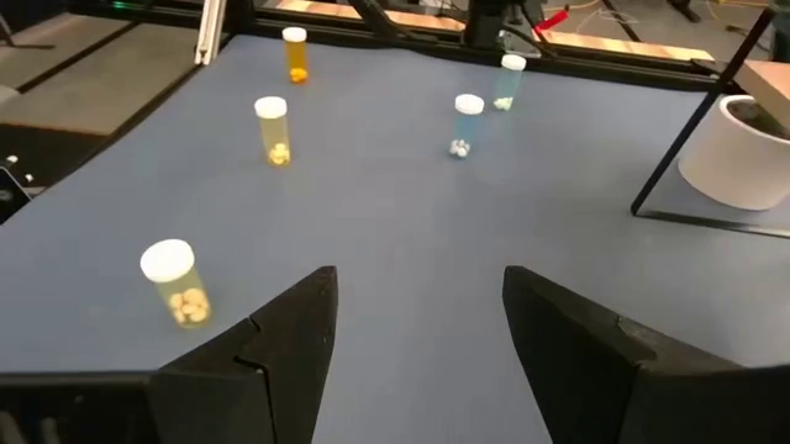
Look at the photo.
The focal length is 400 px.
Question: If the photo were flipped vertically, which side would the white cap at <168, 257> be on, left or right? Answer in JSON.
Answer: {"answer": "left"}

Question: Which of the gripper's sides, right or left, faces away from the white cap at <168, 257> from the wrist camera's view? Answer in JSON.
Answer: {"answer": "right"}

Question: Suppose another picture is butted against this photo's right edge. Is the pale yellow bottle at <269, 105> nearer that shared border than the opposite edge? Answer in JSON.
Answer: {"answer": "no"}

Question: To bring the camera into contact with one of the white cap at <168, 257> or the pale yellow bottle at <269, 105>, which needs more travel? Answer in JSON.
Answer: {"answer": "the pale yellow bottle"}

Question: Flicking between left and right images of a stereo camera here, which would appear to jump more: the pale yellow bottle at <269, 105> or the white cap at <168, 257>? Answer in JSON.
Answer: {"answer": "the white cap"}

